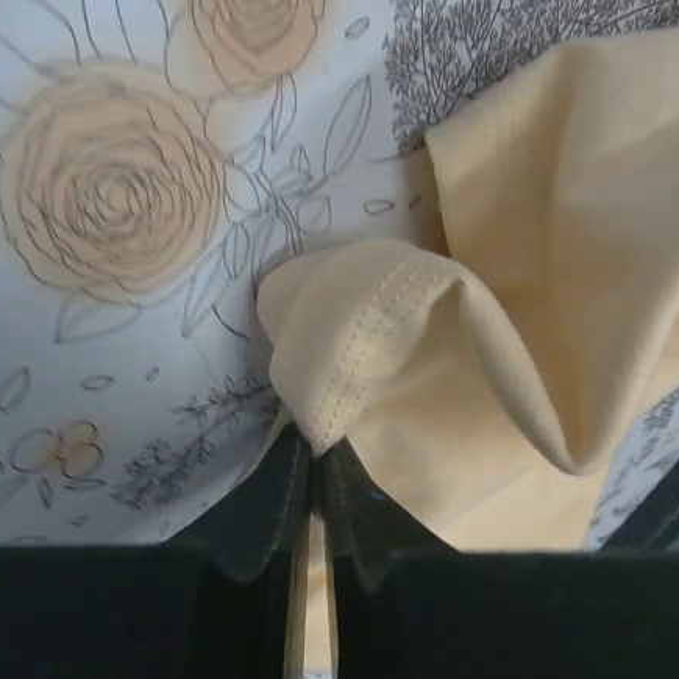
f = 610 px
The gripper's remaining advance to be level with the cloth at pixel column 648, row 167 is 3 centimeters.
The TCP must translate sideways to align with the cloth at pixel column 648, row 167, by 7 centimeters right.
